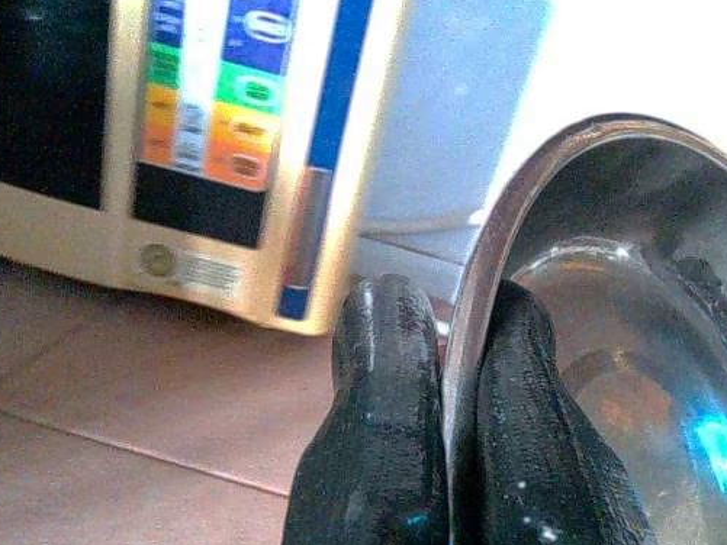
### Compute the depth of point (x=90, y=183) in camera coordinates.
About 0.320 m

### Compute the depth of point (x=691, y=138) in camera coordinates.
About 0.144 m

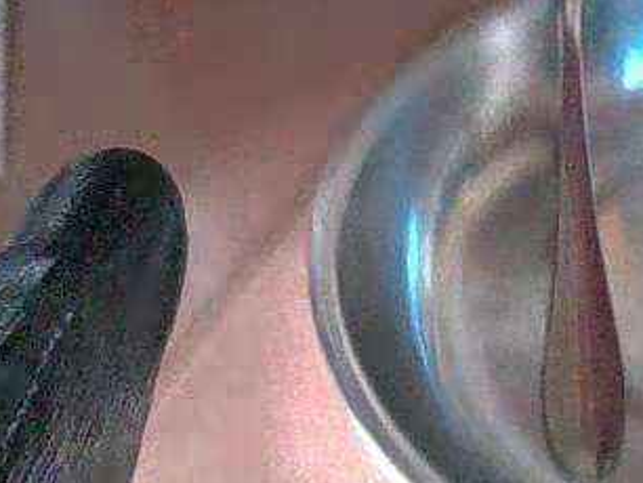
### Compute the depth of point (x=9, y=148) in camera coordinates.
About 0.274 m

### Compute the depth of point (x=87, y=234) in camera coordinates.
About 0.082 m

